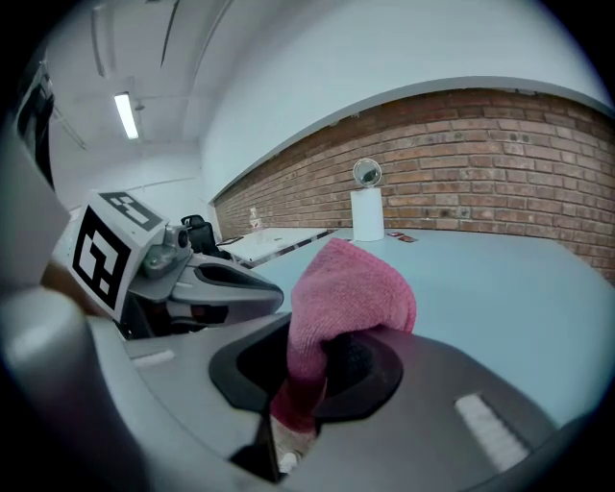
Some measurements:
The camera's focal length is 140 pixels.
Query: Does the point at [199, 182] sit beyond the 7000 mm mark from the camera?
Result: Nope.
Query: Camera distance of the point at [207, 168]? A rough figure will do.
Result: Its depth is about 250 cm.
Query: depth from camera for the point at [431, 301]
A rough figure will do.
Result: I'd say 21 cm.
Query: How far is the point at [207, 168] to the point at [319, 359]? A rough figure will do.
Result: 367 cm
